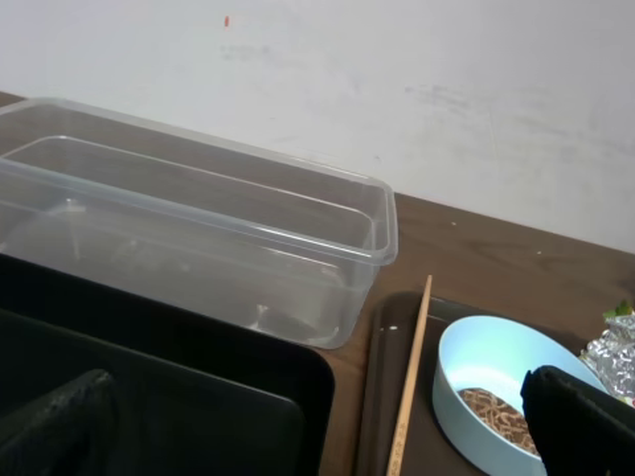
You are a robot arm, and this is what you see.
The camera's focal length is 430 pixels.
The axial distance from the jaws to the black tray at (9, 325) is 15.4 cm.
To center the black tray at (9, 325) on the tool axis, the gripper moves 20.5 cm left and 10.2 cm down.
